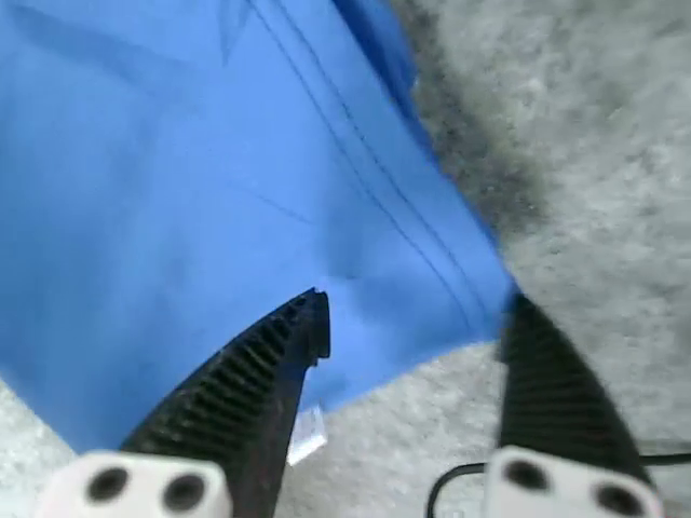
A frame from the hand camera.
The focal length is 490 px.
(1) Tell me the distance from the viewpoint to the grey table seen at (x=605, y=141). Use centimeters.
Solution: Around 13.5 cm
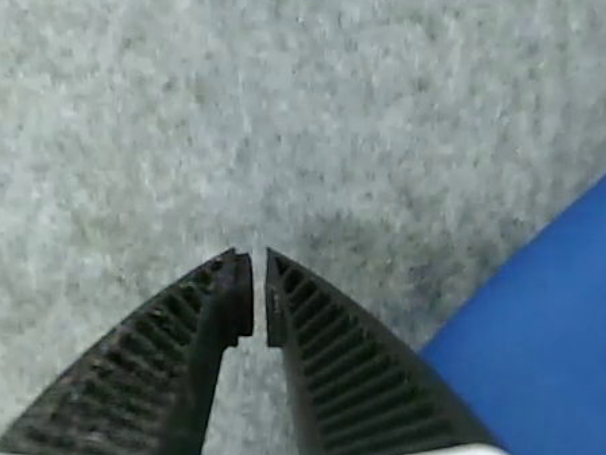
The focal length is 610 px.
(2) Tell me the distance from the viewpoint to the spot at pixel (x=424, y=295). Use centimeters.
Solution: Around 14.7 cm
